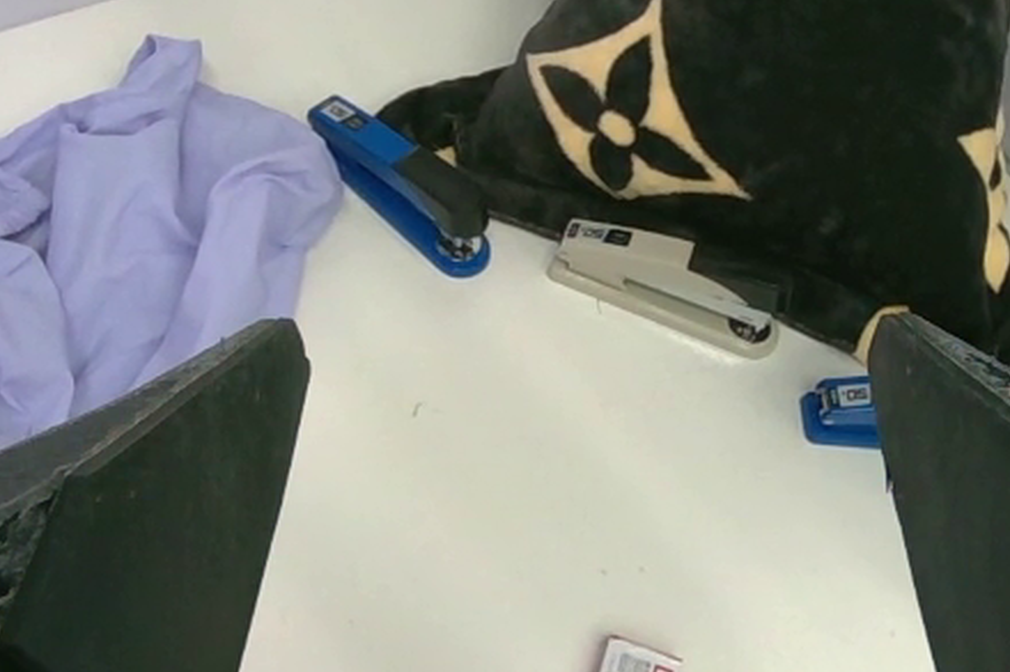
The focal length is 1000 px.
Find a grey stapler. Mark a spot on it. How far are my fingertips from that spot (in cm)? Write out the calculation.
Where the fingertips would meet: pixel (585, 334), depth ≈ 14.9 cm
Grey stapler: pixel (701, 292), depth ≈ 61.5 cm
Ahead = object depth - fingertip depth = 61.5 - 14.9 = 46.6 cm
Right of the fingertips ≈ 6.6 cm
Down from the fingertips ≈ 3.3 cm
Distance = √(ahead² + right² + down²) = √(46.6² + 6.6² + 3.3²) = 47.2 cm
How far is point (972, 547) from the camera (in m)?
0.109
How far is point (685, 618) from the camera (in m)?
0.522
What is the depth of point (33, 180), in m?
0.581
